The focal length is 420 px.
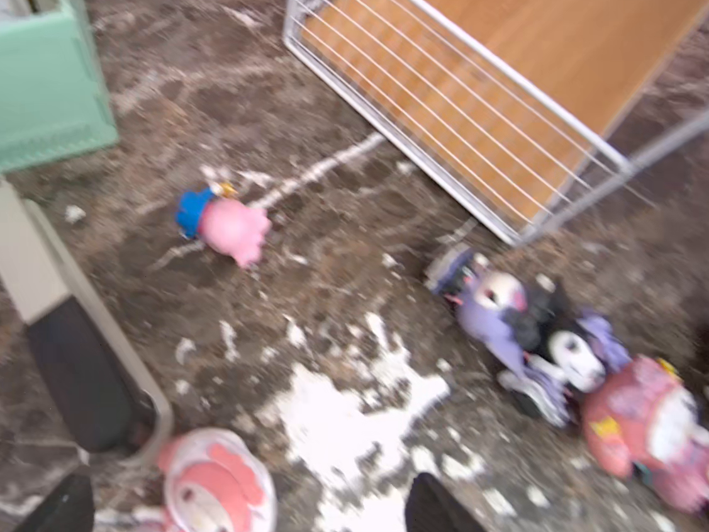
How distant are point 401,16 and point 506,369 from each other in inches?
9.10

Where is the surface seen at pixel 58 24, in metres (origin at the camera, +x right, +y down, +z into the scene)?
(-0.129, -0.100, 0.158)

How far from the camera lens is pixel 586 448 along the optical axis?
0.870 feet

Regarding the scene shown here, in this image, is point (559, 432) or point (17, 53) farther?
point (559, 432)

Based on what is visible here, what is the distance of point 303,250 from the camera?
9.94 inches

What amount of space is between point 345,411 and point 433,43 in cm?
24.0

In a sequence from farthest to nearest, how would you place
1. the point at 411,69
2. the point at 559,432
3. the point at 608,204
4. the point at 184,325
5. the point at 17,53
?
the point at 608,204 → the point at 411,69 → the point at 559,432 → the point at 184,325 → the point at 17,53

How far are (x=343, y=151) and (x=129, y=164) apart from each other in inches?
5.40

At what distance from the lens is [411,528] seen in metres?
0.104

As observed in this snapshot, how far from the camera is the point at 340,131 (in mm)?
286

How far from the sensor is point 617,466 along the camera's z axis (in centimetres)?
23.9

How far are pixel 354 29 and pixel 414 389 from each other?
0.226 meters

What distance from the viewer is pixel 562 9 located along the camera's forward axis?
1.170 feet

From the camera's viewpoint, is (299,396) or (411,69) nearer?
(299,396)

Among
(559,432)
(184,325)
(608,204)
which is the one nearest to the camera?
(184,325)

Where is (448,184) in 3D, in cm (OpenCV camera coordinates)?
(5.5, -4.8, 28.8)

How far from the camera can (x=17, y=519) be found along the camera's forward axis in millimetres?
169

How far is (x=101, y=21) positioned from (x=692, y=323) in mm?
420

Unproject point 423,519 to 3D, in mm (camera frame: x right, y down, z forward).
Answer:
(13, 50, 98)

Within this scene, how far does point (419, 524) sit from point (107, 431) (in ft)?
0.374

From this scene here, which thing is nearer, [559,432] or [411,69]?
[559,432]

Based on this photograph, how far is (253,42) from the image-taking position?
291 millimetres

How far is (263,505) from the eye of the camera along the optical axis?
0.177m
